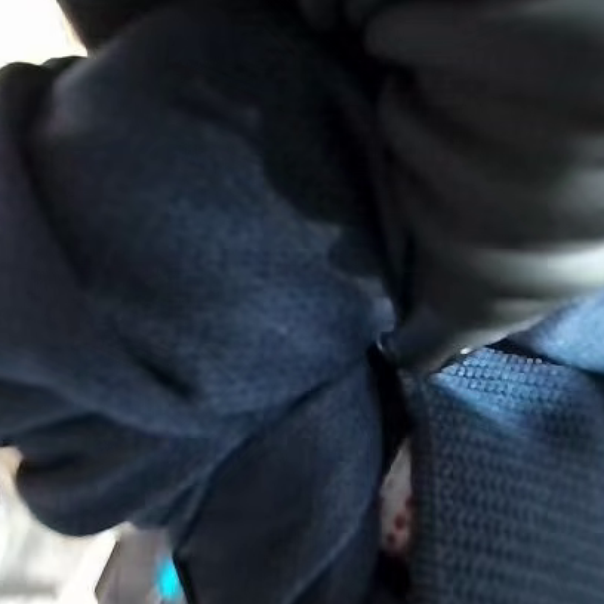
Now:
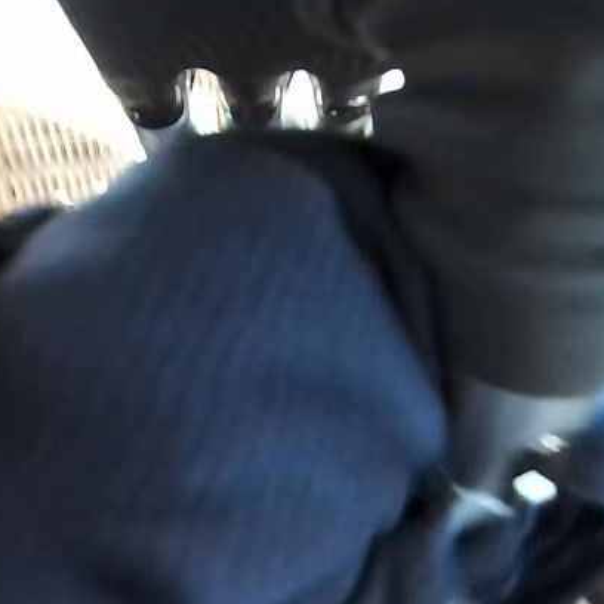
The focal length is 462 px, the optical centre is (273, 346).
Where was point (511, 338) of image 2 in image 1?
on the gripper
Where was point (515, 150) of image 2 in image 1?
on the gripper
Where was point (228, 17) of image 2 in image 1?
out of view
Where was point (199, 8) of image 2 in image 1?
out of view
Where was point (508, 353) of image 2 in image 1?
on the gripper
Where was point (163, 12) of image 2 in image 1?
out of view
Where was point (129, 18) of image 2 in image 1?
out of view
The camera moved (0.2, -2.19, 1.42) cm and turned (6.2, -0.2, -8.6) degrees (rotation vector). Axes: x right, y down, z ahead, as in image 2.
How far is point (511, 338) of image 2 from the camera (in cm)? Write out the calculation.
Same point in image 1: it moves with the camera, so can't triangulate
Depth ≈ 6.8 cm
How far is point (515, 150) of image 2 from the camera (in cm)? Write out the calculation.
Same point in image 1: it moves with the camera, so can't triangulate
Depth ≈ 5.0 cm
